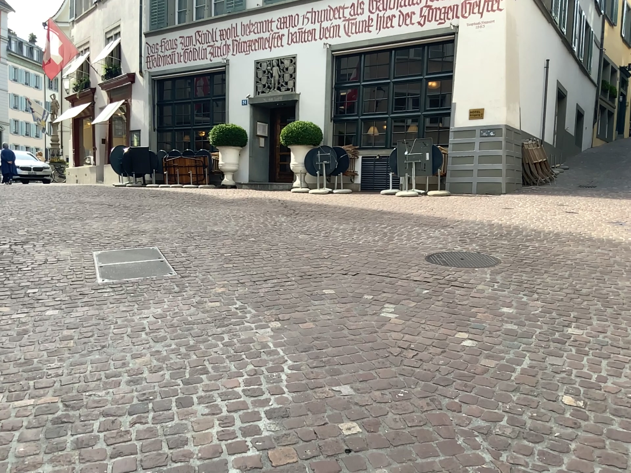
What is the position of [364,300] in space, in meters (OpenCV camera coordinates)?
(0.42, 0.50, 4.08)

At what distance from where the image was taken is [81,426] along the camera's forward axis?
2.30 m

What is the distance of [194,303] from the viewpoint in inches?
158

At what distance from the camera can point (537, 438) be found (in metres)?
2.22

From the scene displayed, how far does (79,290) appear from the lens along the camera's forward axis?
433 cm

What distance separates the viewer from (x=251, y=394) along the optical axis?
260 centimetres

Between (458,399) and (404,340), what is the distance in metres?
0.76

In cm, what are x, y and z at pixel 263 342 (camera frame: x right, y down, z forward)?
(-29, 65, 324)

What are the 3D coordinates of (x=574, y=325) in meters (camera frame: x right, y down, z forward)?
(1.75, 0.59, 3.48)

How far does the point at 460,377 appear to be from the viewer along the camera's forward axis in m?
2.80

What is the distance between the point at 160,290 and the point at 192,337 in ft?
3.88

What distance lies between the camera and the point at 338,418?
2.39 metres

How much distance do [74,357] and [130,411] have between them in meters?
0.78

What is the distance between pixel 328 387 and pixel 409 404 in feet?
1.38

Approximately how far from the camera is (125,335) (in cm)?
334

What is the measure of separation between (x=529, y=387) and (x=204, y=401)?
5.35ft

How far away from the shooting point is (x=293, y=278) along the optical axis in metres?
4.77
